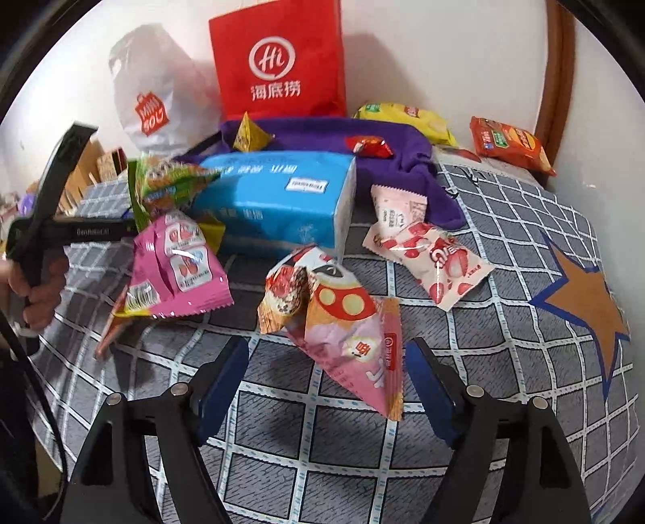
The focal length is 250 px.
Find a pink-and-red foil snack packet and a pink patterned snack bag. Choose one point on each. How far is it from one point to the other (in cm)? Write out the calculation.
Pink-and-red foil snack packet: pixel (330, 317), depth ≈ 10.3 cm
Pink patterned snack bag: pixel (448, 270), depth ≈ 16.0 cm
Gap across the image ≈ 8.6 cm
Depth gap = 16.0 − 10.3 = 5.7 cm
Distance = √(gap across the image² + depth gap²) = √(8.6² + 5.7²) = 10.3 cm
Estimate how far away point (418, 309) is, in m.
0.160
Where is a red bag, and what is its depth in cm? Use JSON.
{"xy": [298, 69], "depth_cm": 30.3}
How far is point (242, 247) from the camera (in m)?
0.190
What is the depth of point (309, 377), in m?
0.127
